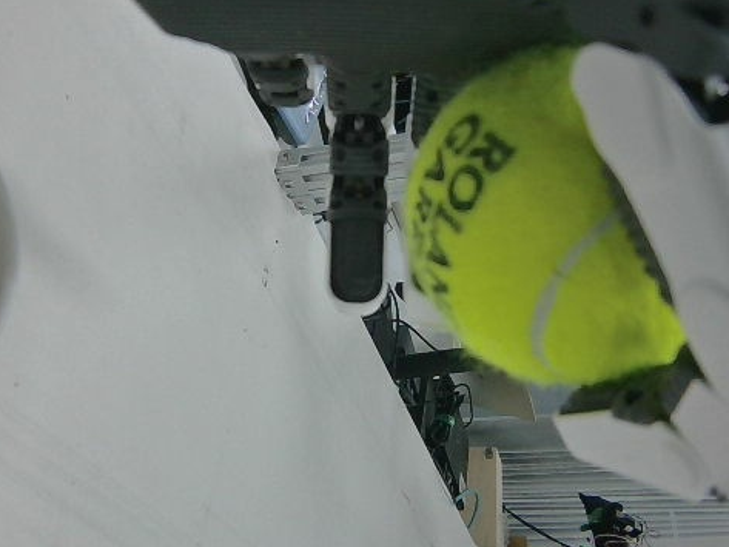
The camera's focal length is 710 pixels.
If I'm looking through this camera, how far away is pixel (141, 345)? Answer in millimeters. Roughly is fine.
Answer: About 455 mm.
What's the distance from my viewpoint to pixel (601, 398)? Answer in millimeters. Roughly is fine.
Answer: About 121 mm.
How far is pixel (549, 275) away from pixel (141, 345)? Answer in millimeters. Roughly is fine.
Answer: About 389 mm.
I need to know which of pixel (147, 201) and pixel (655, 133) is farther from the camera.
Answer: Pixel (147, 201).
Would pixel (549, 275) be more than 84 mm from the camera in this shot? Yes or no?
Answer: Yes.
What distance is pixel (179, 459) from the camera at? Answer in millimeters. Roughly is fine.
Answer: About 488 mm.
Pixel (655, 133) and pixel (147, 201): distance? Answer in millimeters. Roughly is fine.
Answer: About 433 mm.
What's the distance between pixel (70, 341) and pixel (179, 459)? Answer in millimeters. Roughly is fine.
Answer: About 136 mm.
